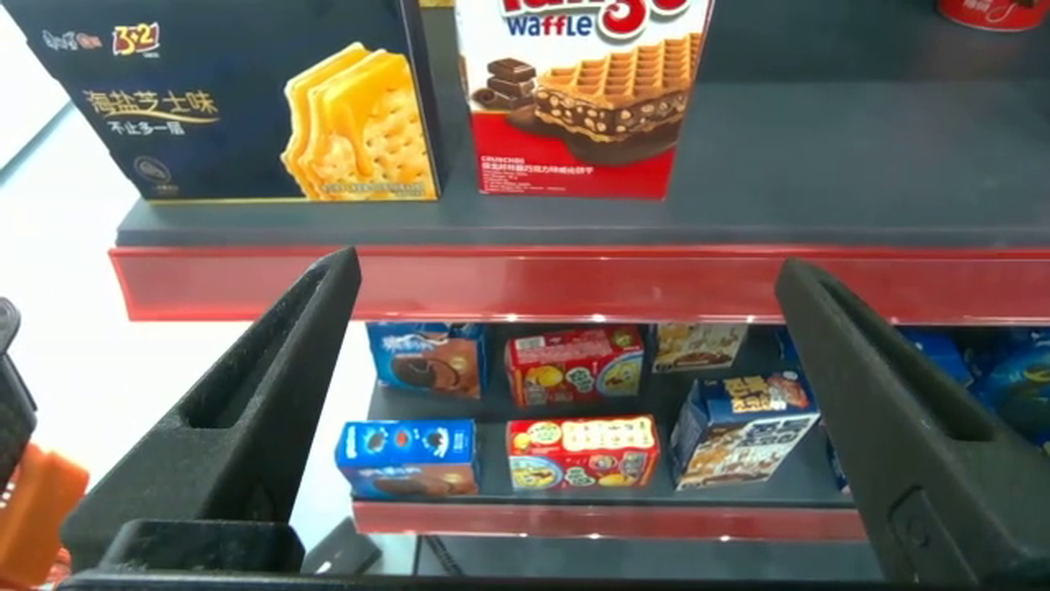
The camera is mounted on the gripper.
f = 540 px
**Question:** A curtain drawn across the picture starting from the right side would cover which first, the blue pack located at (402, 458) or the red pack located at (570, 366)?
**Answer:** the red pack

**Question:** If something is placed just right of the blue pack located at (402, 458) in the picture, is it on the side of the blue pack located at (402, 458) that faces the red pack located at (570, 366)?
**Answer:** yes

